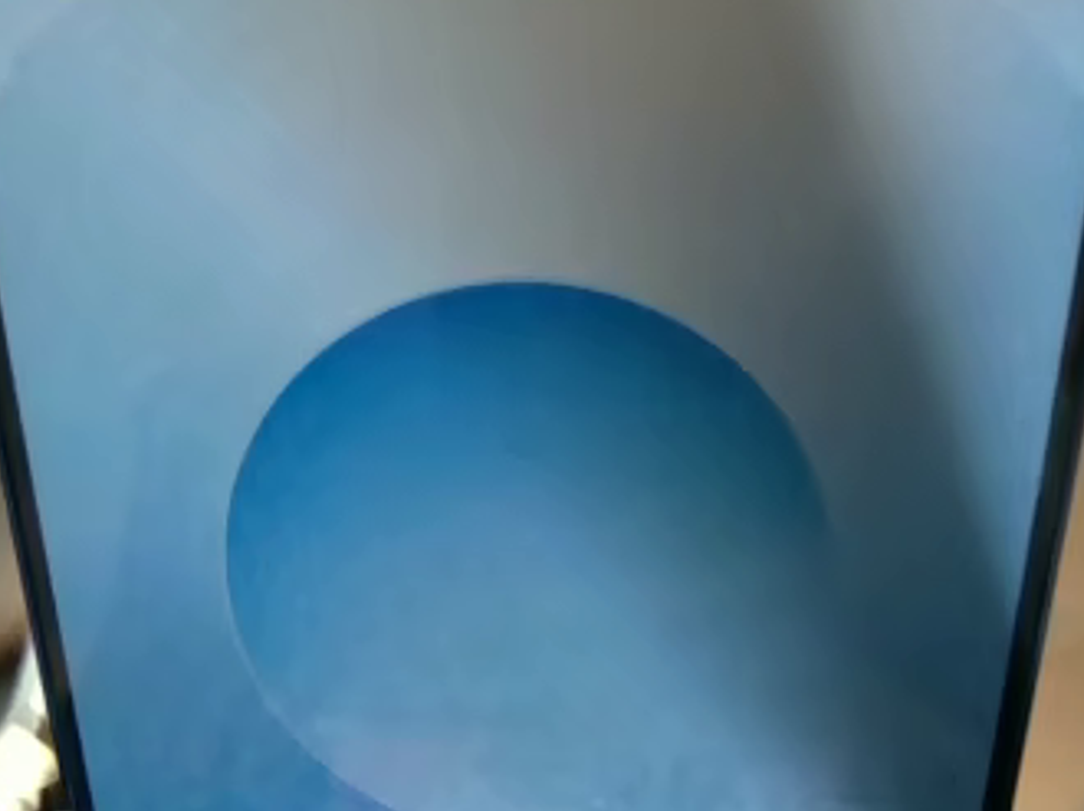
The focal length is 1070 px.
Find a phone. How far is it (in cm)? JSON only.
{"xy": [537, 228], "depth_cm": 7.2}
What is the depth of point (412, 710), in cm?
8.3
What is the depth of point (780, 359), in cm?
7.4
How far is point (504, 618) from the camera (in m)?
0.08
